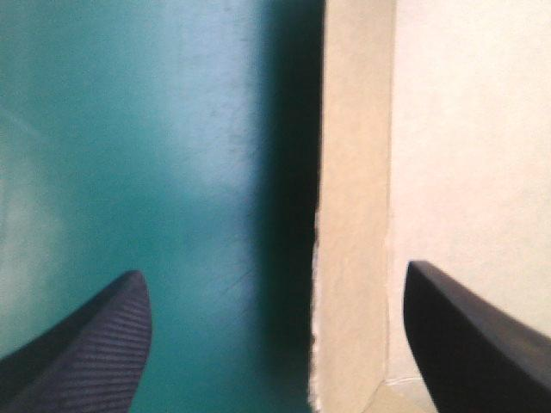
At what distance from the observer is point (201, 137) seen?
0.774 feet

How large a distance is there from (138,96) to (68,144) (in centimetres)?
4.3

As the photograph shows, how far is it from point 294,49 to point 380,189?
0.320ft

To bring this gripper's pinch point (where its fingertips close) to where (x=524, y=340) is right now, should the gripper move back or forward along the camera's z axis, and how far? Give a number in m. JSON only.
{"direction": "back", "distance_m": 0.043}

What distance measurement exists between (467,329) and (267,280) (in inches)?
6.77

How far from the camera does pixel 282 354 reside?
0.835ft

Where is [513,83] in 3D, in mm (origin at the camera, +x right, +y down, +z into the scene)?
(157, -66, 280)

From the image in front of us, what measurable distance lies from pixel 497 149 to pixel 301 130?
5.27 inches

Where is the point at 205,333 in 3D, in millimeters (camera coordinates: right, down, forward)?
(-38, 84, 242)

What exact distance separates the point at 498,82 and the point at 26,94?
0.28m

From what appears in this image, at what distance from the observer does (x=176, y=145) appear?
23.3 cm

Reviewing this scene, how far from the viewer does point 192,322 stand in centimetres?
24.0

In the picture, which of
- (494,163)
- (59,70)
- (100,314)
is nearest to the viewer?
(100,314)

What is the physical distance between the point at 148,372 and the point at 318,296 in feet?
0.36

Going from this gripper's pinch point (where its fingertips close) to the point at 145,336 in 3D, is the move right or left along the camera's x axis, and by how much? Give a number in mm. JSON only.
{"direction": "left", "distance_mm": 35}

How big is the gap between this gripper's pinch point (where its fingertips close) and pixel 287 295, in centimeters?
13.8

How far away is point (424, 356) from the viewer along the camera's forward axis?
0.11 metres

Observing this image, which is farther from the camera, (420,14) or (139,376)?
(420,14)

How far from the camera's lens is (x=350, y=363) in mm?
229

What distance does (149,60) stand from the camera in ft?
0.75

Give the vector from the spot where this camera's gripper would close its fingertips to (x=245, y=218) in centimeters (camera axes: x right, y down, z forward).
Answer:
(-1.7, -1.2, 12.5)

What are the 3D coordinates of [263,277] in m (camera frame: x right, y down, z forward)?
(-0.005, 0.054, 0.249)

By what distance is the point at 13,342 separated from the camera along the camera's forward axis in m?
0.22

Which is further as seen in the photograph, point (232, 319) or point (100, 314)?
point (232, 319)

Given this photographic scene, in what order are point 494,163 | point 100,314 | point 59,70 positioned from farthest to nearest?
point 494,163
point 59,70
point 100,314

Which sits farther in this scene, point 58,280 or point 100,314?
point 58,280

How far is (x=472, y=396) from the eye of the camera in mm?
84
